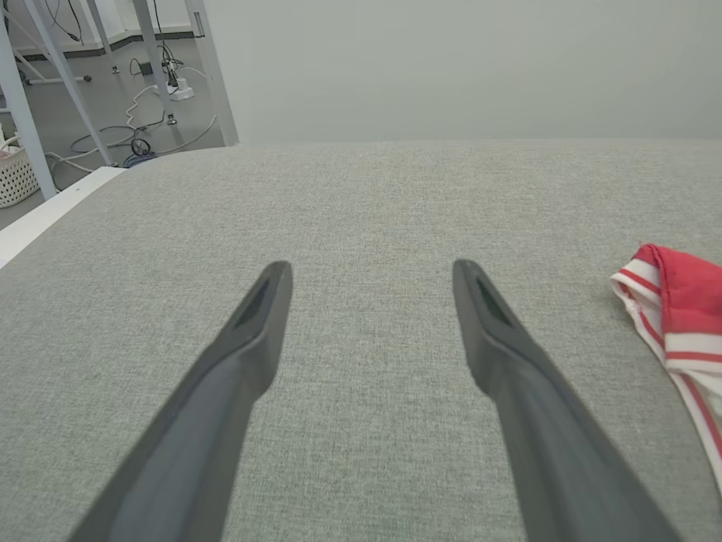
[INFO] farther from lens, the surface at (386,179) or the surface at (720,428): the surface at (386,179)
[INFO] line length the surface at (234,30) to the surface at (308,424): 613 mm
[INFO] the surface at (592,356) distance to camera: 200 mm
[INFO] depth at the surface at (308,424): 189 mm
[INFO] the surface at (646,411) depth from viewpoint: 179 mm
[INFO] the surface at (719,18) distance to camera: 492 mm
